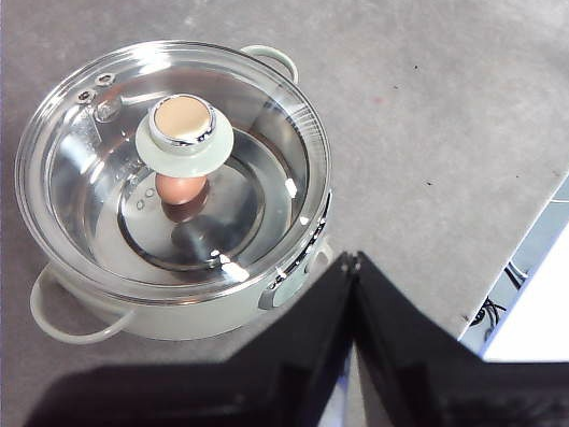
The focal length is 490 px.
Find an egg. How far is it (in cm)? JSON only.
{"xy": [175, 190], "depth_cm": 41.6}
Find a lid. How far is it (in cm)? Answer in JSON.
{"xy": [216, 114], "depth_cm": 37.4}
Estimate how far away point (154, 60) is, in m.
0.441
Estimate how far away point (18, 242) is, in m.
0.474
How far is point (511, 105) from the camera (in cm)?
69.4
